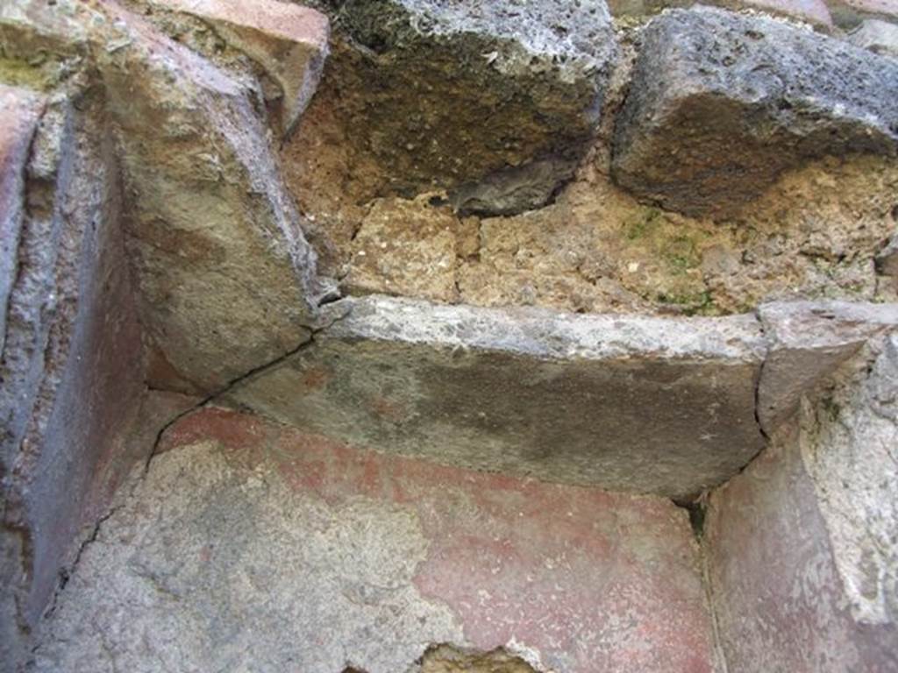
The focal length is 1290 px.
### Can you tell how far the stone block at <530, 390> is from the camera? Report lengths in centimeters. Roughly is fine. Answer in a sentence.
The camera sees the stone block at <530, 390> at a depth of 101 cm.

